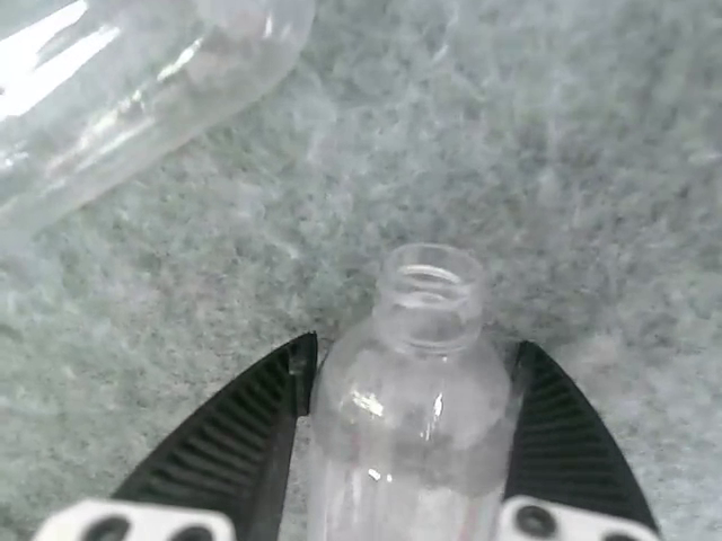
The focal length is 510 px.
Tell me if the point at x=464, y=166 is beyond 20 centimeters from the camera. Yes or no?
No
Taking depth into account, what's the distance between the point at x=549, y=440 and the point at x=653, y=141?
My estimate is 6.2 centimeters.
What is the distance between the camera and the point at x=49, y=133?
I'd estimate 10.8 centimeters.
